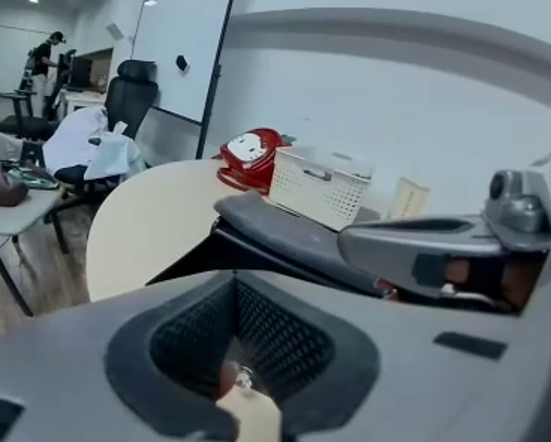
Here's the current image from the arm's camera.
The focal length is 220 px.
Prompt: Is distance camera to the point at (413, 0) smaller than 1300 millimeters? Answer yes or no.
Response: yes

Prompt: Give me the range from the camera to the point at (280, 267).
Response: 291 millimeters

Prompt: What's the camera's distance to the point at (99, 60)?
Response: 2193 millimeters

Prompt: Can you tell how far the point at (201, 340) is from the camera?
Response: 88 millimeters

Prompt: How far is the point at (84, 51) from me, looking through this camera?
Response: 2275 millimeters

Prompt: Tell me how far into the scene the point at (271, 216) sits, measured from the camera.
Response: 355 millimeters

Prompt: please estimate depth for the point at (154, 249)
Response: 326 millimeters

